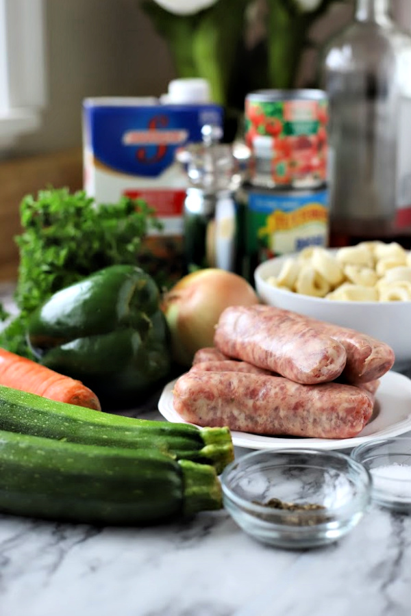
object length the small glass bowl at [299, 489]:
0.076 metres.
the pink ground sausage meat at [270, 405] max extent:
0.112 metres.
the broth carton at [144, 163] width across:
0.113 metres.
